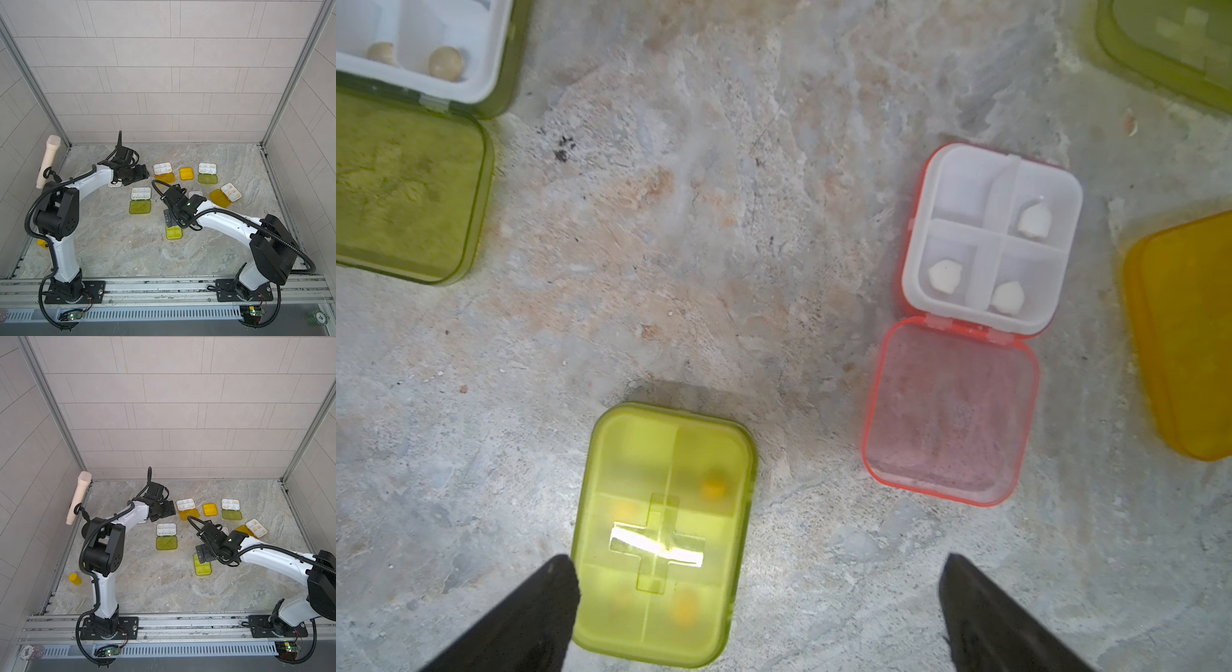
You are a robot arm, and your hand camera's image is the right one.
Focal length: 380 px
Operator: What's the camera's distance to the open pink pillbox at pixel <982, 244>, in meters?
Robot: 0.177
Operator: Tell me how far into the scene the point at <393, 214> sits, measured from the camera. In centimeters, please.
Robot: 15.7
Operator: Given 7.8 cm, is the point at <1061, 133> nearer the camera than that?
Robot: no
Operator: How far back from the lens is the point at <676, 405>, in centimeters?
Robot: 17.1
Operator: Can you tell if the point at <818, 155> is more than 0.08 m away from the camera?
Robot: yes
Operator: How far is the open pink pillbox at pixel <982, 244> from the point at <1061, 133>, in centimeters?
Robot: 7.1
